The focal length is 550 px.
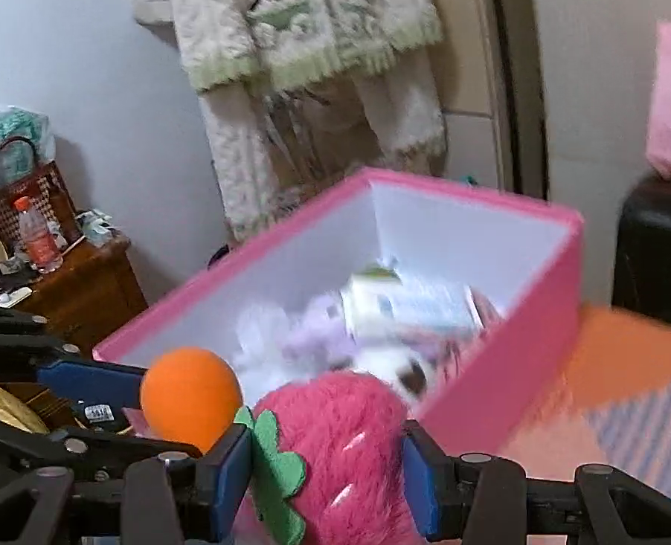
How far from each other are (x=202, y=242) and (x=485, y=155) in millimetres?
916

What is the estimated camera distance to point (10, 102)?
121.1cm

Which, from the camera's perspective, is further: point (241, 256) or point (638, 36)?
point (638, 36)

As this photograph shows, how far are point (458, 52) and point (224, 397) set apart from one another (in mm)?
1208

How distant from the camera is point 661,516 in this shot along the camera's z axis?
6.9 cm

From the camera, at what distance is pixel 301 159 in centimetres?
163.3

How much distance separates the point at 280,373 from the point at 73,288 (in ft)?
2.886

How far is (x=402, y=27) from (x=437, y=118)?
0.294m

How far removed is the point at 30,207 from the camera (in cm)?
104.0

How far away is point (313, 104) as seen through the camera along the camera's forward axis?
1511 mm

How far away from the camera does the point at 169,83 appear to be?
1.514 metres

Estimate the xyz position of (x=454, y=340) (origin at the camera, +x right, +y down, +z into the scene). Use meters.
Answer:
(0.078, 0.044, 0.358)

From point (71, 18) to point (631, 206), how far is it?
138.8cm

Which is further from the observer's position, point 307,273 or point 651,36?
point 651,36

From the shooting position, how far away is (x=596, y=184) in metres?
1.049

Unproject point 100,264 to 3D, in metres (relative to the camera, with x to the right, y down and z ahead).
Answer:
(-0.508, -0.023, 1.132)

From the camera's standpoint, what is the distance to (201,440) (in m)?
0.193

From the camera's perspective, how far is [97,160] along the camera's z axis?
1.425m

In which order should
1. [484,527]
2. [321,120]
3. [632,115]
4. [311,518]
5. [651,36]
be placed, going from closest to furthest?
1. [484,527]
2. [311,518]
3. [651,36]
4. [632,115]
5. [321,120]

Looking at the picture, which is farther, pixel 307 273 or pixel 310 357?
pixel 307 273

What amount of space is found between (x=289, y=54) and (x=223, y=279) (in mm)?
712

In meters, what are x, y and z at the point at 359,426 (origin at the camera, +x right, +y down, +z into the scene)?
(0.006, 0.037, 0.131)

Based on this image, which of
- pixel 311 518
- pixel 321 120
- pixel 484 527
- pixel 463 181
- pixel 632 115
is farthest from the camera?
pixel 321 120
